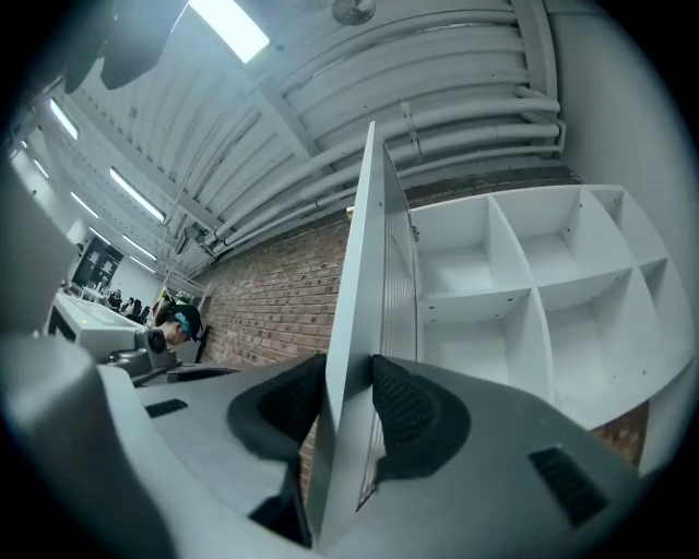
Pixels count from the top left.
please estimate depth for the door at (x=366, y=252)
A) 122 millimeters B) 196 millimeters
A) 122 millimeters
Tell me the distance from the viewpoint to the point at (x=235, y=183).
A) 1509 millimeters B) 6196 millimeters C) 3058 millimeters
A) 1509 millimeters
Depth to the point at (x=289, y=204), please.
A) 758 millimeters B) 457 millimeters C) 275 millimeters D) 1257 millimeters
D) 1257 millimeters
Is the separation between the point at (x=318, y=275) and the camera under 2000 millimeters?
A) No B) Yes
B) Yes
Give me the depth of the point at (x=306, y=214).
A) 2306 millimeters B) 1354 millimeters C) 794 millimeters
B) 1354 millimeters
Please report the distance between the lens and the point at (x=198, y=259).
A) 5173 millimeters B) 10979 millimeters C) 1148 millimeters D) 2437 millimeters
D) 2437 millimeters
